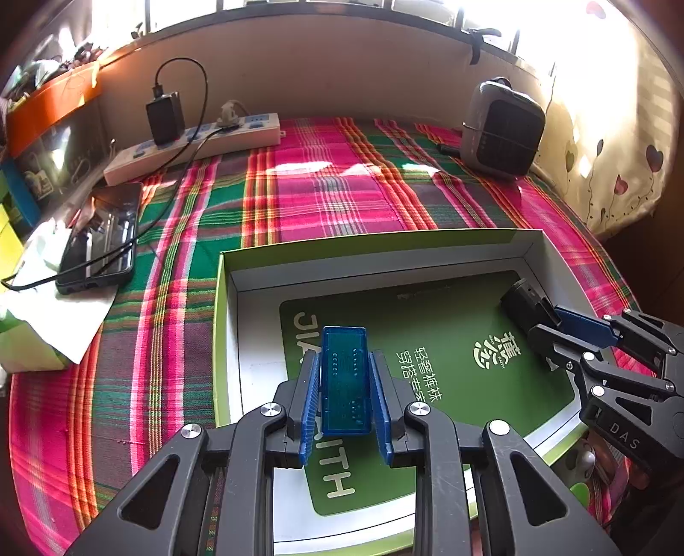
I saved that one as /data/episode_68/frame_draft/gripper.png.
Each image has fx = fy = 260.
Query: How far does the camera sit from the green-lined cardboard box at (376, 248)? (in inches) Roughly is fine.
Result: 6 inches or so.
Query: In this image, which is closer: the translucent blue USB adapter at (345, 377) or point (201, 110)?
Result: The translucent blue USB adapter at (345, 377) is nearer.
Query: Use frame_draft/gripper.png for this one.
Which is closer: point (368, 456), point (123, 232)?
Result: It looks like point (368, 456) is nearer.
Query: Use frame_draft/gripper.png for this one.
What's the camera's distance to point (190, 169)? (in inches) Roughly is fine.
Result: About 10 inches from the camera.
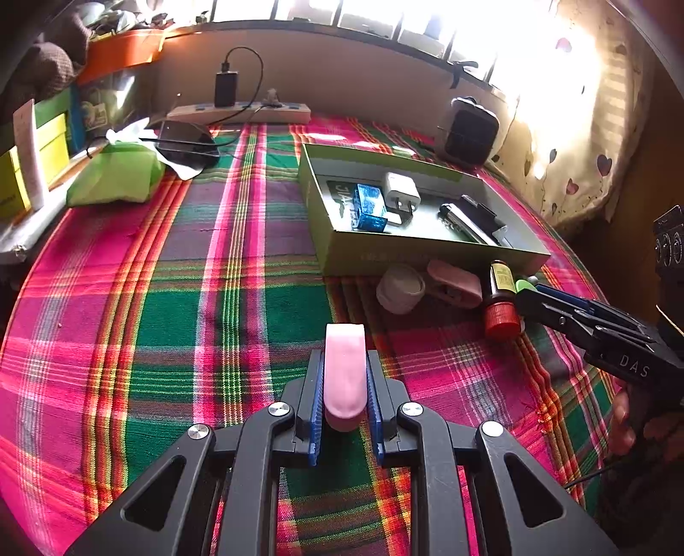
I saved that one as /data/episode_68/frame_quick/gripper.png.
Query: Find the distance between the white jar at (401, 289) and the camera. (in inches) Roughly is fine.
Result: 6 inches, roughly.
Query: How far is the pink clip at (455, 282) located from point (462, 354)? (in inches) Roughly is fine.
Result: Roughly 2 inches in a straight line.
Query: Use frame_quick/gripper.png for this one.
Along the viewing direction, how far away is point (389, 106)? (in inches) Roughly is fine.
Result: Close to 20 inches.
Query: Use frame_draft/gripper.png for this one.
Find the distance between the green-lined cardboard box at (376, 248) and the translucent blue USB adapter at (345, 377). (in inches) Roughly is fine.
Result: About 3 inches apart.
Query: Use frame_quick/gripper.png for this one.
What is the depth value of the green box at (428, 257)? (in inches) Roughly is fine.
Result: The depth is 7 inches.
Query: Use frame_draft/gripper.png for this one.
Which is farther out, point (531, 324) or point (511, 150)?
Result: Point (511, 150), by depth.
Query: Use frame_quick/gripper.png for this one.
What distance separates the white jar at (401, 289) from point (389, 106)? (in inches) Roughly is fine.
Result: My estimate is 23 inches.
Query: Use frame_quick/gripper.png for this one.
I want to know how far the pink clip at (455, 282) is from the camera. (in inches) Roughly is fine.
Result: The depth is 6 inches.
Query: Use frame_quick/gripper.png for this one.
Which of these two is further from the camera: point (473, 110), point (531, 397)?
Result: Point (473, 110) lies farther out.
